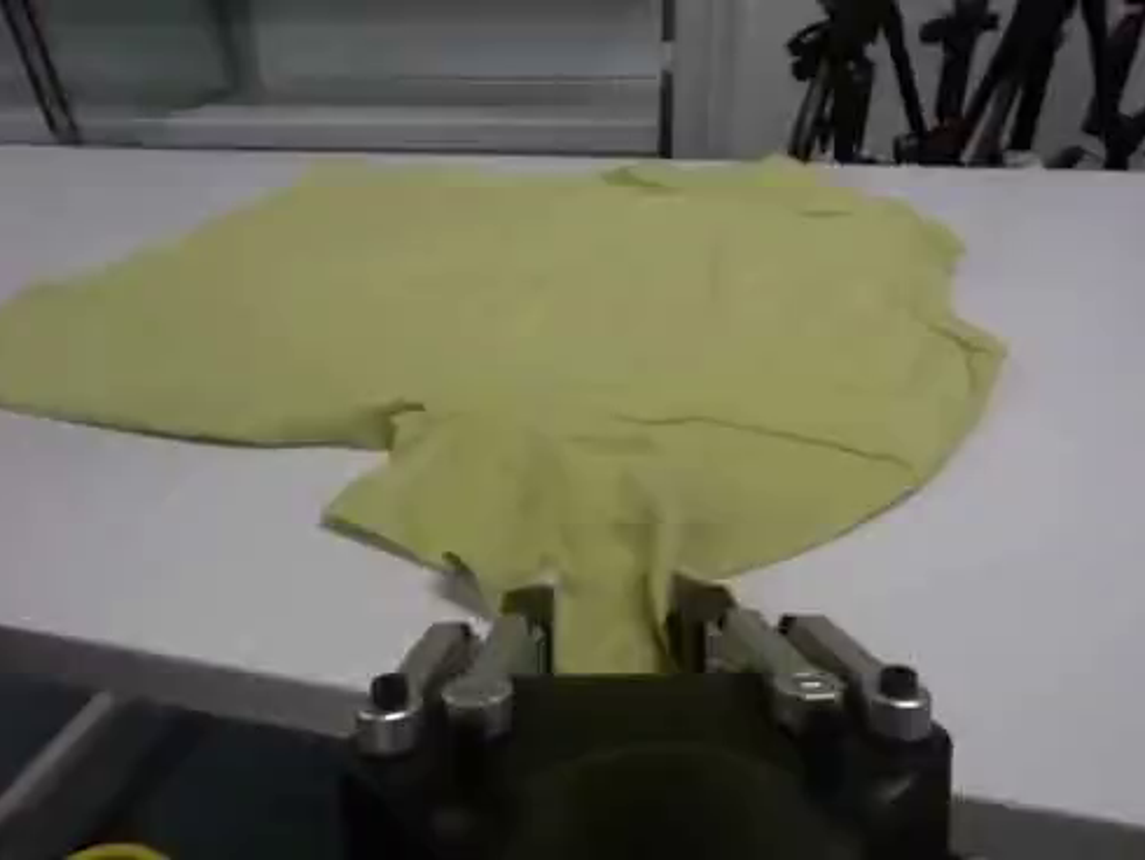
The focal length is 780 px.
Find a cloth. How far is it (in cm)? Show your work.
Pixel: (655, 363)
Edge pixels: (54, 415), (975, 415)
Size in the image = 975 − 54 = 921 px
Physical size ≈ 36.2 cm
Distance = focal length × physical size ÷ size in the image = 780 × 36.2 ÷ 921 = 30.7 cm
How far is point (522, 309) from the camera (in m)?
0.38
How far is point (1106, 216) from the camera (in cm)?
45.5
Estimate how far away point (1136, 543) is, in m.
0.23
